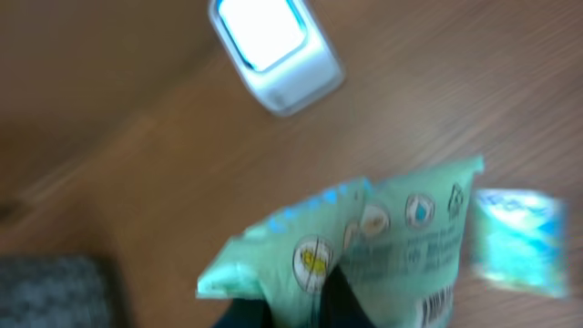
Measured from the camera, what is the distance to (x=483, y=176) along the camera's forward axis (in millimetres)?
269

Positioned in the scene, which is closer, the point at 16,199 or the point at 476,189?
the point at 476,189

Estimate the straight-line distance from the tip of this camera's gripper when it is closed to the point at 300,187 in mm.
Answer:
243

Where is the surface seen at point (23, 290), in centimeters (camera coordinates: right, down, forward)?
(-28.7, 13.4, 31.3)

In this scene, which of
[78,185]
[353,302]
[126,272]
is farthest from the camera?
[78,185]

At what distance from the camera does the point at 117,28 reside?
0.340m

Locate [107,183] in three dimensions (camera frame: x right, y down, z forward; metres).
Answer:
(-0.292, 0.030, 0.466)

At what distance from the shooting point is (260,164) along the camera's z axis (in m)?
0.361

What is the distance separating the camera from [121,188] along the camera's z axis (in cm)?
45.2

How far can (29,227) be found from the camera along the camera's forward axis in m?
0.536

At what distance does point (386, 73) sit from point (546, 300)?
24.6cm

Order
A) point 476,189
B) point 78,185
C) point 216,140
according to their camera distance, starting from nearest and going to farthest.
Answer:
1. point 476,189
2. point 216,140
3. point 78,185

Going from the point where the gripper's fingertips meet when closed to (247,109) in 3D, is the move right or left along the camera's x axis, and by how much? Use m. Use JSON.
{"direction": "left", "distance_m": 0.057}

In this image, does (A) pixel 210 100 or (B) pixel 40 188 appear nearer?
(A) pixel 210 100

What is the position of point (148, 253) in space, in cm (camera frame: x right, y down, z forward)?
(-20.2, 12.5, 41.4)

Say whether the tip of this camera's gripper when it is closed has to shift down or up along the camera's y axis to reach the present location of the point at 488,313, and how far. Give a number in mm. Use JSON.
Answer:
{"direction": "down", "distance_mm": 96}

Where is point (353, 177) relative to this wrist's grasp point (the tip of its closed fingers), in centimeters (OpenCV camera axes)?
(6.6, -2.1, 22.0)

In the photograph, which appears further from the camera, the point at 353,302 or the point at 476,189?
the point at 476,189

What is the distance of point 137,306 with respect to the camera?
41.1 cm

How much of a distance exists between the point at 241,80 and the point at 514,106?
299mm

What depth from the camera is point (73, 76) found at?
0.376m

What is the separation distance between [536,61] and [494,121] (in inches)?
2.47

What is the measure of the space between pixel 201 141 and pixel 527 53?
0.370m

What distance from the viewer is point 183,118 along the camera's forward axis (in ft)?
1.376

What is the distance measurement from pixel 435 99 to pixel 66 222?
0.584m

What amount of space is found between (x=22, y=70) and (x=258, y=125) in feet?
0.919

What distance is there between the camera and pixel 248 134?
0.373 metres
